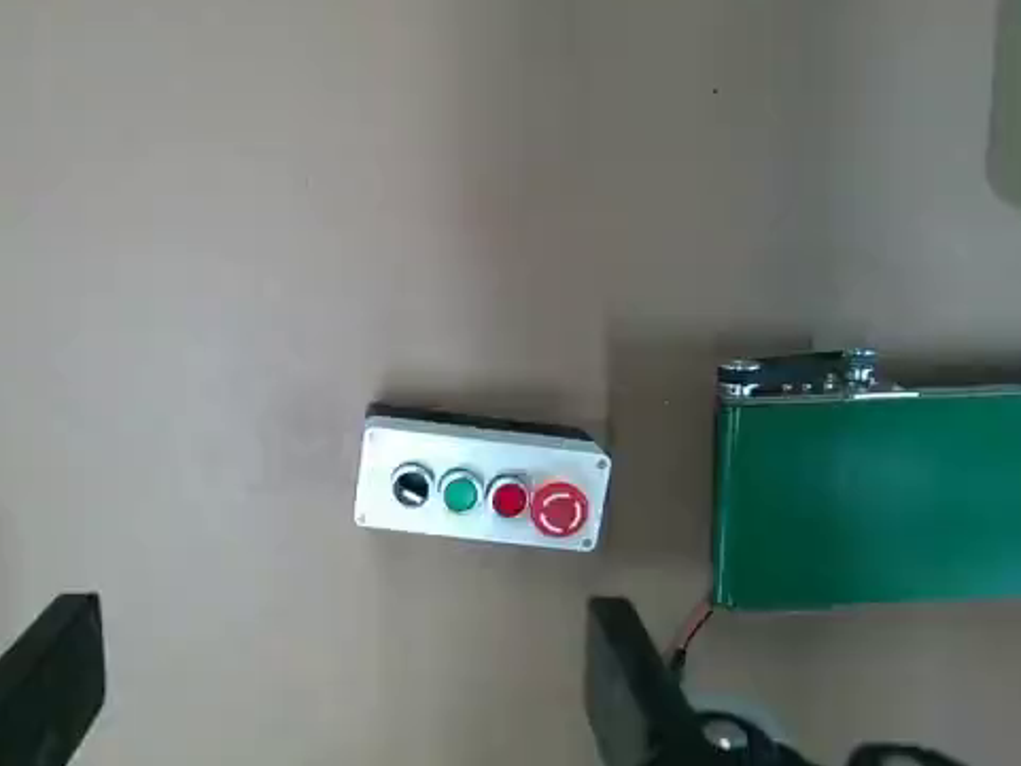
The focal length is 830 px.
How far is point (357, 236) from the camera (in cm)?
60.0
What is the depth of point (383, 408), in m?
0.621
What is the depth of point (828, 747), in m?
0.679
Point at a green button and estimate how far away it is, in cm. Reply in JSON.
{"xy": [459, 495], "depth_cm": 55.4}
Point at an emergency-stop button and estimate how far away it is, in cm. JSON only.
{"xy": [557, 506], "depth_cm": 54.8}
